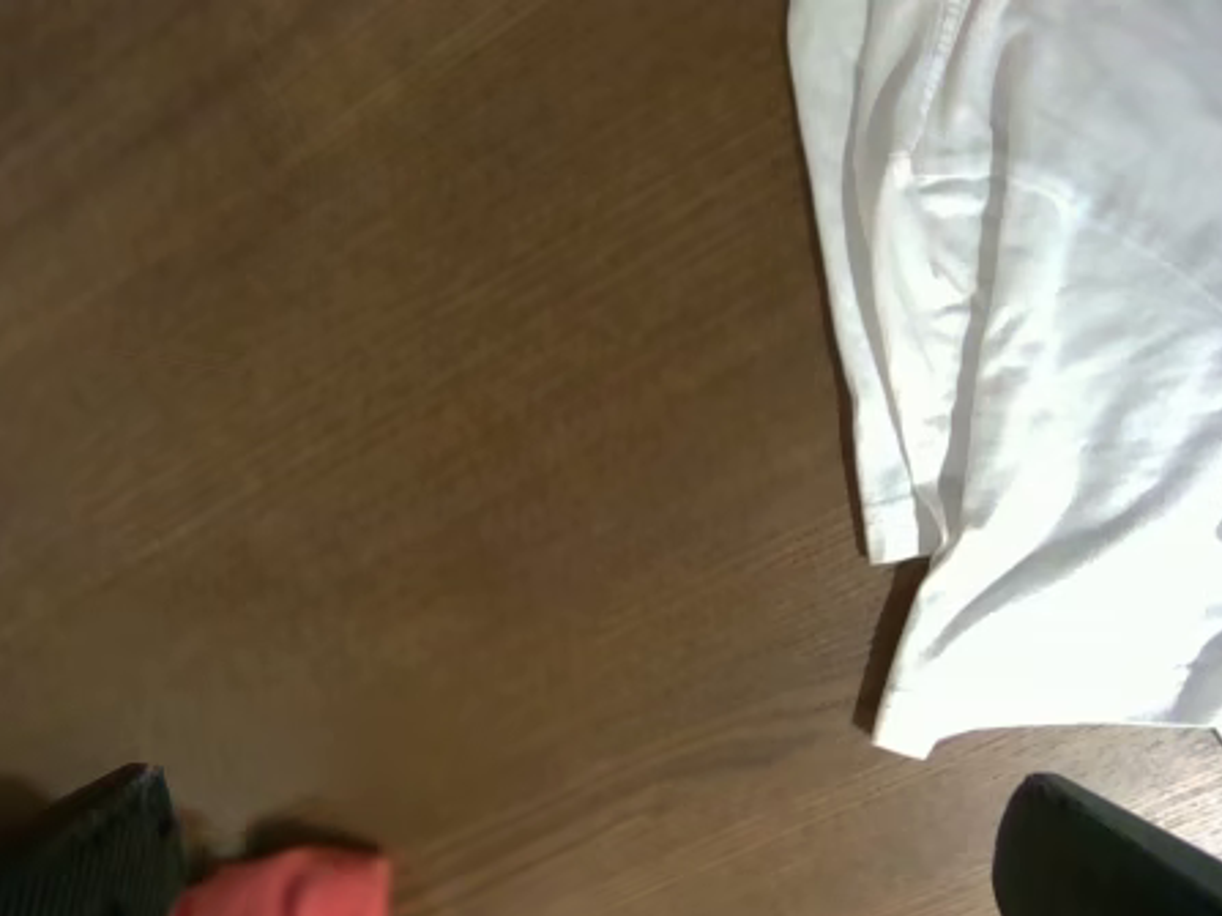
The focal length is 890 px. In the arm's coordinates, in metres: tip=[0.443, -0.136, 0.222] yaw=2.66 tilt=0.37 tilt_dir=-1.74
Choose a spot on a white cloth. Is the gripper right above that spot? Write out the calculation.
White cloth: at (1146, 203)
Where the gripper would land: (665, 535)
Gap right in the image ≈ 0.154 m
Gap up in the image ≈ 0.112 m
Image right, in the arm's axes = (cos(yaw), sin(yaw)) = (cos(2.66), sin(2.66)) = (-0.886, 0.463)
Image up, in the arm's axes = (-sin(yaw), cos(yaw)) = (-0.463, -0.886)
Move = gap right · image right + gap up · image up = 0.154 · (-0.886, 0.463) + 0.112 · (-0.463, -0.886) = (-0.188, -0.028) m
New position = tip + move = (0.443, -0.136) + (-0.188, -0.028) = (0.255, -0.164) m
Distance to move = √((-0.188)² + (-0.028)²) = 0.190 m
Lined up (within 0.02 m)? 0.190 ≥ 0.02, so no
